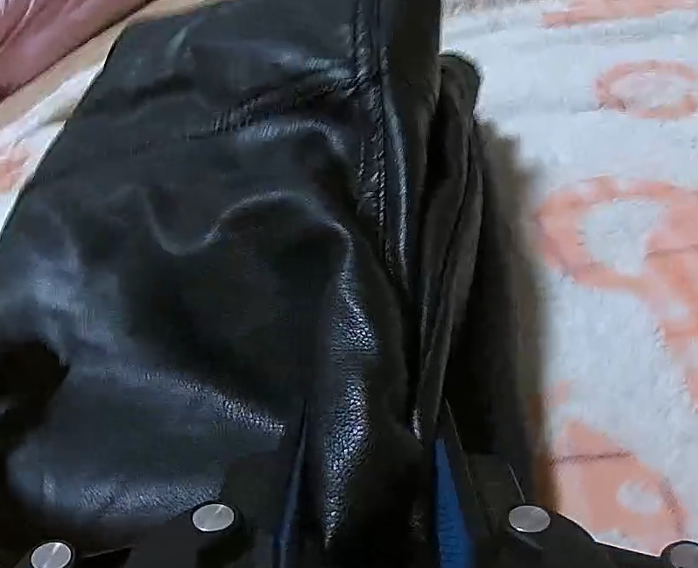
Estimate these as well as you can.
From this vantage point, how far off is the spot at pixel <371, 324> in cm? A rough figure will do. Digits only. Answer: 12
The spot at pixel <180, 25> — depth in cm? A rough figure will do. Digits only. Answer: 24
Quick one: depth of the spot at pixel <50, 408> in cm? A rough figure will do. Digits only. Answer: 14
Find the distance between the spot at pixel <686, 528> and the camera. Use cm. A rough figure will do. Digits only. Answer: 12
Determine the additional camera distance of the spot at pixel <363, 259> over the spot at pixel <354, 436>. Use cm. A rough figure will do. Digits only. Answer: 3
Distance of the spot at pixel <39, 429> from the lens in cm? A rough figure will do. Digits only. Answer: 14
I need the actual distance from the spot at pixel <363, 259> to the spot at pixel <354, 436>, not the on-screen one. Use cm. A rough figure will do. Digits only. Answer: 5
